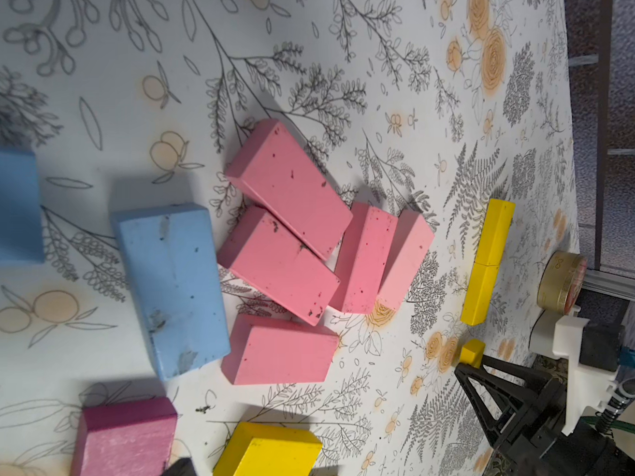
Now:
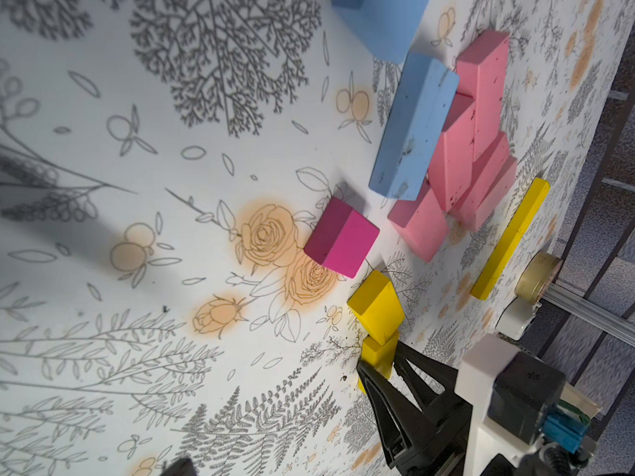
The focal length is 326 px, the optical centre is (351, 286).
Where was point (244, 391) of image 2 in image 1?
out of view
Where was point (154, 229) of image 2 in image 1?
out of view
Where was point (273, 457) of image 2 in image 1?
out of view
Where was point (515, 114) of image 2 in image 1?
[400, 164]
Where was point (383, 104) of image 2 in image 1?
[106, 281]
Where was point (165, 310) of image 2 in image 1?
out of view
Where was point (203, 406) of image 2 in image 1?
out of view
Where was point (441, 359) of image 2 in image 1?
[451, 421]
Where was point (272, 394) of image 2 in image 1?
out of view
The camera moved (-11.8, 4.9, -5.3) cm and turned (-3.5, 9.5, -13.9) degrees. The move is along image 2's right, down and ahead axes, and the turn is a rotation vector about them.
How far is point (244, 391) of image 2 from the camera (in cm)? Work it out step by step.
In image 1: out of view, so can't triangulate
Depth ≈ 18.2 cm
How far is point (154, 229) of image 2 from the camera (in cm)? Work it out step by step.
In image 1: out of view, so can't triangulate
Depth ≈ 10.7 cm
